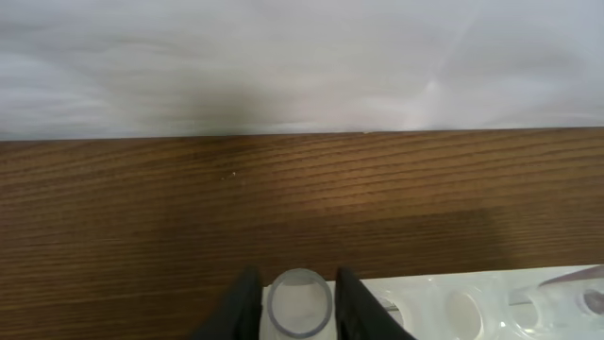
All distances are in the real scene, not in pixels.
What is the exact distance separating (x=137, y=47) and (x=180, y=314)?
0.557ft

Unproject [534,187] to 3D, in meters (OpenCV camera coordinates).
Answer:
(0.203, 0.014, 0.258)

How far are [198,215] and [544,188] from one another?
28.6 centimetres

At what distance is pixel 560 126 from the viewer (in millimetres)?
295

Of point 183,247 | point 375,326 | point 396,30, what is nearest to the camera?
point 375,326

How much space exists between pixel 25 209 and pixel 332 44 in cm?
24.8

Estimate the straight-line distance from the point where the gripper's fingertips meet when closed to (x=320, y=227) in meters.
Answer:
0.132

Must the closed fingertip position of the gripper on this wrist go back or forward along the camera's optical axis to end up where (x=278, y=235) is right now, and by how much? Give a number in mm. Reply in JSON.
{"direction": "forward", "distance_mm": 125}

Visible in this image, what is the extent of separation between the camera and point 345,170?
254 mm

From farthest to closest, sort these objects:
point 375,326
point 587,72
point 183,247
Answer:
point 587,72
point 183,247
point 375,326

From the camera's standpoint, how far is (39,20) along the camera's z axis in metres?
0.172

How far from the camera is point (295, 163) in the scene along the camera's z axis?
25.5 centimetres

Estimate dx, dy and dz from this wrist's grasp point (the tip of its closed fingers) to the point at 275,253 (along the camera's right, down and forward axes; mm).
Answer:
(-15, 22, 118)

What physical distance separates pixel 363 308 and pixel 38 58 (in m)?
0.240

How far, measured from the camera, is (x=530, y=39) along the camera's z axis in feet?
0.680

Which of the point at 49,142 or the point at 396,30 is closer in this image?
the point at 396,30

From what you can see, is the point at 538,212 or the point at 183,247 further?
the point at 538,212

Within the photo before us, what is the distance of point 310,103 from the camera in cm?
24.2

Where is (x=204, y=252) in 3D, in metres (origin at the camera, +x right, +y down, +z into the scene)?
(-0.064, 0.057, 0.212)

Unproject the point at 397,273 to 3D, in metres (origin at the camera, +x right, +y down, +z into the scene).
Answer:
(0.071, 0.071, 0.213)

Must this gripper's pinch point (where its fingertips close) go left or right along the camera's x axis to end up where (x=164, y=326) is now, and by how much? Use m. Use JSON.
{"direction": "left", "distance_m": 0.082}

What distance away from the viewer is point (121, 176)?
0.240m

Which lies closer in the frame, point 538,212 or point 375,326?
point 375,326

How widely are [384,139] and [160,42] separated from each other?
191 millimetres

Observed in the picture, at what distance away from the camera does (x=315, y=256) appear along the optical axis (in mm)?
215

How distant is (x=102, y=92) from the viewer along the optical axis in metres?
0.219

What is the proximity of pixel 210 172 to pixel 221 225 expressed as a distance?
0.153 feet
